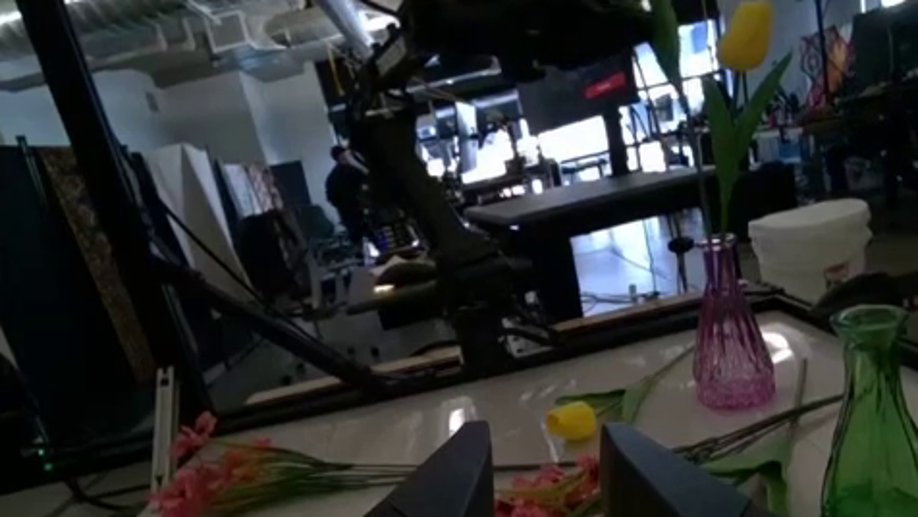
State whether the yellow tulip at (569, 421) appears left or right of the gripper. Reply in plain English.
right
gripper to the green vase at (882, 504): go left or go right? Reply in plain English.
Right, that's it.
To aim at the green vase, must I shift up or down in what my camera sees? Reply in plain English.
It has to go down to point at the green vase.
The yellow tulip at (569, 421) — how far ahead of the fingertips along the approach axis, in millimetres? Reply in plain English.
392 millimetres or so.
Determine if the end effector, advanced 110 millimetres along its pointing direction, would still be short of the green vase.
yes
